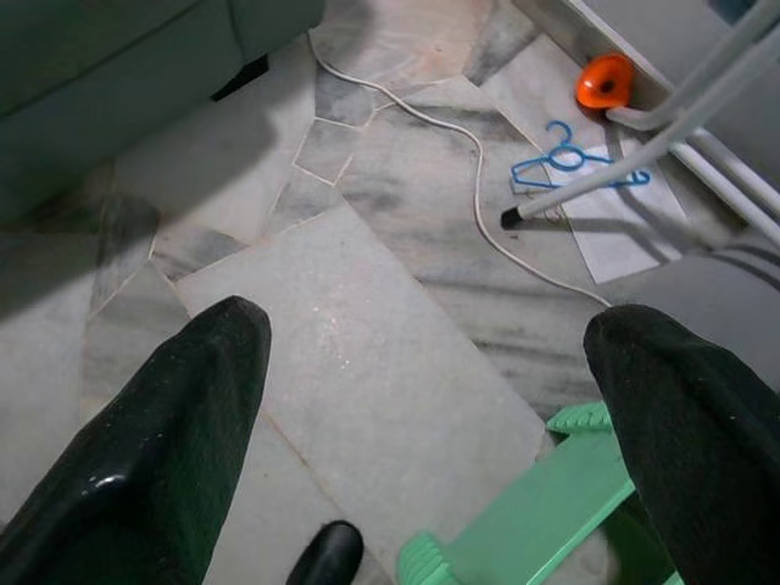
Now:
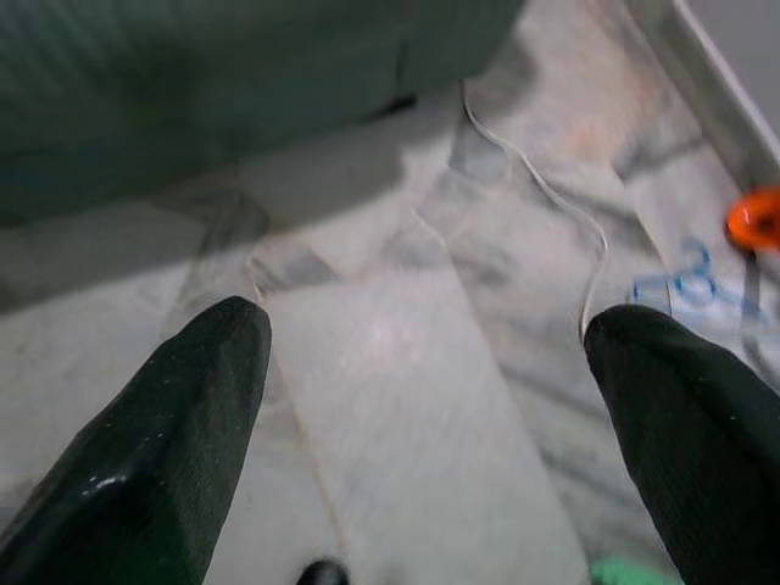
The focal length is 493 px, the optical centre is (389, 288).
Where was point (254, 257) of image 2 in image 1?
[155, 251]
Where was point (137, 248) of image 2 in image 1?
[32, 278]
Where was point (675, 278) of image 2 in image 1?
[547, 155]
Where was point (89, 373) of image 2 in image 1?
[18, 409]
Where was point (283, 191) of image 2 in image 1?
[165, 183]
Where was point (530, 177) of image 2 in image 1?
[395, 105]
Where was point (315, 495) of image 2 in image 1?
[279, 446]
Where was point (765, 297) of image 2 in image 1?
[626, 147]
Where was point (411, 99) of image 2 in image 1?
[263, 63]
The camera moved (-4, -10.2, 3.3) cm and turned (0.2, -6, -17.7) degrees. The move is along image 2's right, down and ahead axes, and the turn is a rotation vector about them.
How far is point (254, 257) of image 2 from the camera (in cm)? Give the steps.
In image 1: (155, 251)
Lens distortion: small
With the camera's turn undone = (155, 251) rotated by (-0.2, 6, 17.7) degrees = (236, 195)
Disparity in y = 195 - 257 = -62 px
Pixels from centre = 195 - 288 = -93 px
Depth = (focal length * move down - pixels from centre * move ahead) / disparity = (493 * (-10.2) - (-93) * 3.3) / (-62) = (-5028.6 - (-306.9)) / (-62) = -4721.7 / (-62) = 76.2 cm
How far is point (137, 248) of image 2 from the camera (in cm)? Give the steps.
In image 1: (32, 278)
Lens distortion: small
With the camera's turn undone = (32, 278) rotated by (-0.2, 6, 17.7) degrees = (123, 187)
Disparity in y = 187 - 248 = -61 px
Pixels from centre = 187 - 288 = -101 px
Depth = (focal length * move down - pixels from centre * move ahead) / disparity = (493 * (-10.2) - (-101) * 3.3) / (-61) = (-5028.6 - (-333.3)) / (-61) = -4695.3 / (-61) = 77.0 cm
